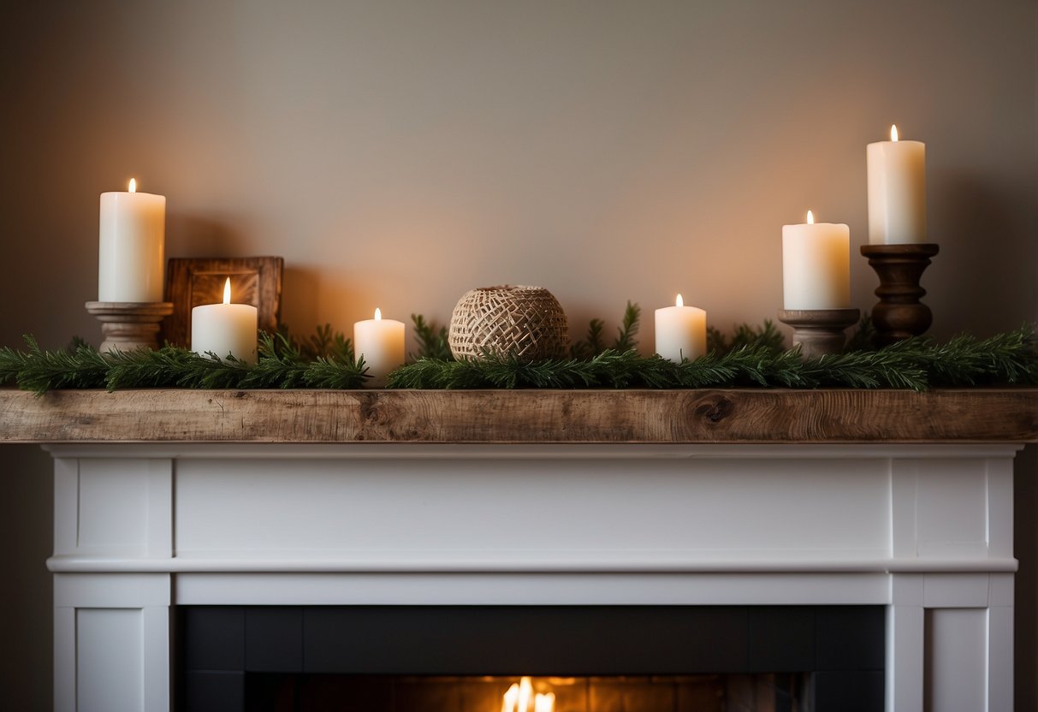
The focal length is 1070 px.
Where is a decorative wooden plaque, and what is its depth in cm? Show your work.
Position in the image: (210, 289)
Edges: (166, 300), (281, 279)
Apparent size = √((281 - 166)² + (300 - 279)²) = 117 px
Real size ≈ 15.7 cm
Depth = focal length · real size / apparent size = 1070 · 15.7 / 117 = 143.6 cm
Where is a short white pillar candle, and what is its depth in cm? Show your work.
Position in the image: (131, 246)
Edges: (129, 301), (134, 179)
Apparent size = √((134 - 129)² + (301 - 179)²) = 122 px
Real size ≈ 15.5 cm
Depth = focal length · real size / apparent size = 1070 · 15.5 / 122 = 135.9 cm
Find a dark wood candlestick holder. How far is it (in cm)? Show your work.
Position in the image: (900, 289)
Edges: (899, 341), (900, 245)
Apparent size = √((900 - 899)² + (341 - 245)²) = 96 px
Real size ≈ 12.3 cm
Depth = focal length · real size / apparent size = 1070 · 12.3 / 96 = 137.1 cm
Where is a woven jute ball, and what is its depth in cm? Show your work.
Position in the image: (508, 324)
Edges: (451, 323), (568, 325)
Apparent size = √((568 - 451)² + (325 - 323)²) = 117 px
Real size ≈ 14.1 cm
Depth = focal length · real size / apparent size = 1070 · 14.1 / 117 = 128.9 cm
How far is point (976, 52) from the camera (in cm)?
146.9
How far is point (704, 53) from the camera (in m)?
1.48
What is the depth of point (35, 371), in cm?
125.3
